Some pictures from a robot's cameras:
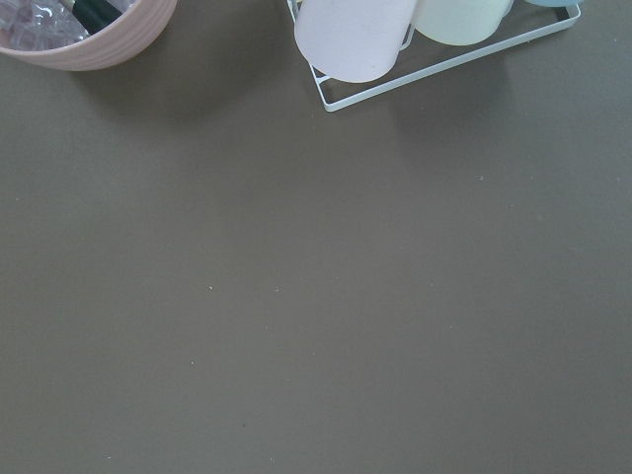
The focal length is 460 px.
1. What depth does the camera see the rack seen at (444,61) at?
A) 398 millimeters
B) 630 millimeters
A) 398 millimeters
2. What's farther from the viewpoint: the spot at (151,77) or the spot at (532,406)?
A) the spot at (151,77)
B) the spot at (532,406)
A) the spot at (151,77)
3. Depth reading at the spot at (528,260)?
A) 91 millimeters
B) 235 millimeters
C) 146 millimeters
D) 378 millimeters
D) 378 millimeters
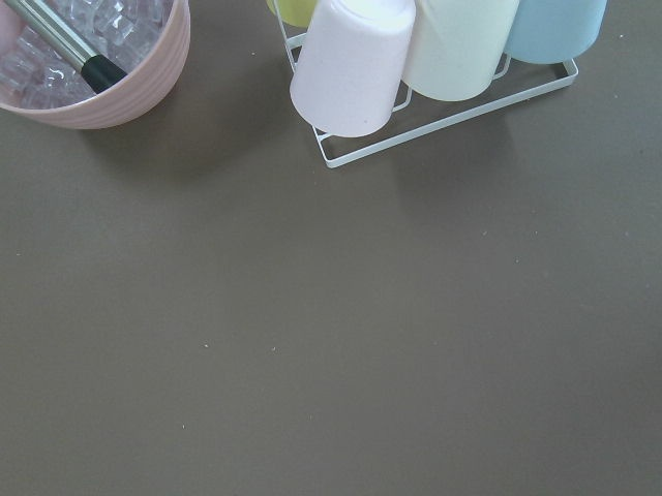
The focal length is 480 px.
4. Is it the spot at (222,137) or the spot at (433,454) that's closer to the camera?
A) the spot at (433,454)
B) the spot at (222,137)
A) the spot at (433,454)
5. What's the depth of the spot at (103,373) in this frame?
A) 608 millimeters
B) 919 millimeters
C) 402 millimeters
C) 402 millimeters
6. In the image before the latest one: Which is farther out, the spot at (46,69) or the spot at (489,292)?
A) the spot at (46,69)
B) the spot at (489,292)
A) the spot at (46,69)
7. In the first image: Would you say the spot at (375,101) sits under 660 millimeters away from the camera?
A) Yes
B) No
A) Yes
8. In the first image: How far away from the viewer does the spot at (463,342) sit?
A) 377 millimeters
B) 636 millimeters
A) 377 millimeters
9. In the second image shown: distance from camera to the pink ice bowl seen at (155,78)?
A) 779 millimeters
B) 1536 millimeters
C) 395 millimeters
C) 395 millimeters
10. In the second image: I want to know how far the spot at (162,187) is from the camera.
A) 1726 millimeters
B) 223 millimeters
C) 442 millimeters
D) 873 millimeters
C) 442 millimeters
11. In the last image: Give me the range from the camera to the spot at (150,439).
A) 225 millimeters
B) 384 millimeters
B) 384 millimeters
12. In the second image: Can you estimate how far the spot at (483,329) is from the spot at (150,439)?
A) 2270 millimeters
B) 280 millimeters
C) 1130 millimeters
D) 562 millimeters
B) 280 millimeters
